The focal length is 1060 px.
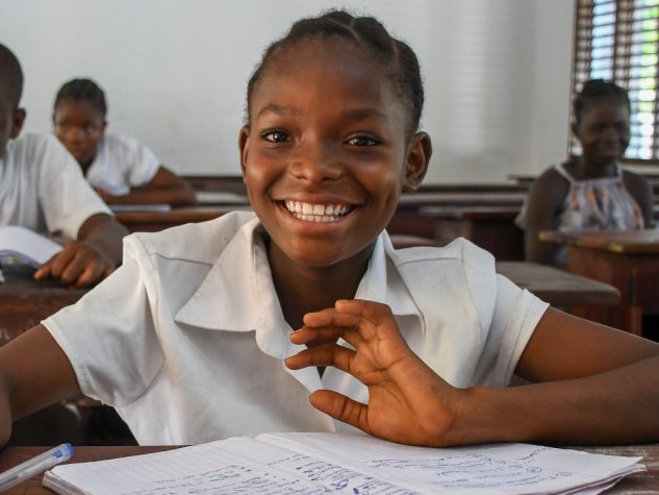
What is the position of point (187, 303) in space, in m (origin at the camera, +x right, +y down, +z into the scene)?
(-0.14, 0.05, 1.02)

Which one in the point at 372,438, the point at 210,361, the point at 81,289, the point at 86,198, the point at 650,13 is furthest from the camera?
the point at 650,13

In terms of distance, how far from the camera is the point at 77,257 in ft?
5.62

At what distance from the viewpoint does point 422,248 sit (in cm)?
113

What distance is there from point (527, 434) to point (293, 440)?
0.63ft

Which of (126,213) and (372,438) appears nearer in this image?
(372,438)

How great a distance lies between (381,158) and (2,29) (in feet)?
21.0

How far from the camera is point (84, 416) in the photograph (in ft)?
7.97

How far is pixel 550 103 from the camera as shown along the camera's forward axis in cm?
798

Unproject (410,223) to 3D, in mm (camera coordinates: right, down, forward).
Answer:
(302, -90, 4031)

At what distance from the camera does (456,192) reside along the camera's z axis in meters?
5.28

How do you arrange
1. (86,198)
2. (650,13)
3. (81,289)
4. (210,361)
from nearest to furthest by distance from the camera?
(210,361)
(81,289)
(86,198)
(650,13)

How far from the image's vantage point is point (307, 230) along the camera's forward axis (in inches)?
39.7

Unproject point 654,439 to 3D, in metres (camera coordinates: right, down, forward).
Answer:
(0.27, 0.16, 0.90)

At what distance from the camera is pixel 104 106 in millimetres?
4324

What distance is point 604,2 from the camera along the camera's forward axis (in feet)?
24.7

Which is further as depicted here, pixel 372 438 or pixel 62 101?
pixel 62 101

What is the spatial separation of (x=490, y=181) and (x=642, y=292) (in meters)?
5.61

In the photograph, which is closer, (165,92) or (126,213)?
(126,213)

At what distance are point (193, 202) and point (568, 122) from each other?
14.7 ft

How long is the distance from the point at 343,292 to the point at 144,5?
21.0ft

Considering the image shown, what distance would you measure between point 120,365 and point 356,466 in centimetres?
35

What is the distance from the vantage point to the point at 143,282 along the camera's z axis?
102cm
